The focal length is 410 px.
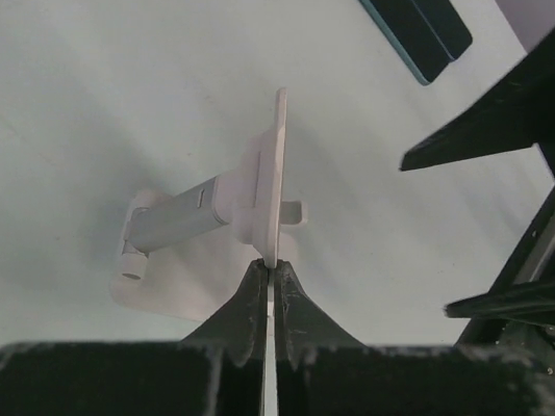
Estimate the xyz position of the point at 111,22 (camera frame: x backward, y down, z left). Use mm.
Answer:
(-319, -146, 130)

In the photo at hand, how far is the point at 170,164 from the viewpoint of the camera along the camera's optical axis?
31.5 centimetres

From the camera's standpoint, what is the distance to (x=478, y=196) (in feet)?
1.610

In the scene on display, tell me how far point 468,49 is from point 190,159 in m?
0.438

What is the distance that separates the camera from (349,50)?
44.1 cm

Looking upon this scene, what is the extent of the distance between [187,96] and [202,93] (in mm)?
14

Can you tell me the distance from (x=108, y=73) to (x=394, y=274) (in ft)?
1.011

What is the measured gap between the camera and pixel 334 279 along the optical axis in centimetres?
36.3

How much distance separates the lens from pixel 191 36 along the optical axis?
35.1 centimetres

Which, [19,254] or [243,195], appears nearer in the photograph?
[243,195]

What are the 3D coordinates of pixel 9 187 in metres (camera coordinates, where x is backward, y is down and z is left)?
(-0.260, -0.013, 0.173)

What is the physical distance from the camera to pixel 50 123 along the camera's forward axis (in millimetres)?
280

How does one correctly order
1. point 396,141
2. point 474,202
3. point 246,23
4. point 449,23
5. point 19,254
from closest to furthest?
point 19,254, point 246,23, point 396,141, point 474,202, point 449,23

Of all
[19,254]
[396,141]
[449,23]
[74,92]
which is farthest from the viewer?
[449,23]

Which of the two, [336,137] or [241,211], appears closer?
[241,211]

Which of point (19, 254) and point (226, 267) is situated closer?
point (19, 254)

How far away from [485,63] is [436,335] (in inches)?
15.31

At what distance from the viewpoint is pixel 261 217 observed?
0.140 metres

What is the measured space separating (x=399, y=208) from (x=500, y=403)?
0.407 metres

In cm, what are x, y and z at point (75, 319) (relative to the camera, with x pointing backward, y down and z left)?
(-26.0, 7.2, 13.1)

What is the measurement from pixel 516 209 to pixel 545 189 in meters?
0.085

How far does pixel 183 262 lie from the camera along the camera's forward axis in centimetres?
30.1

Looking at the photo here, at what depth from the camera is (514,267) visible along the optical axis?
0.489 m
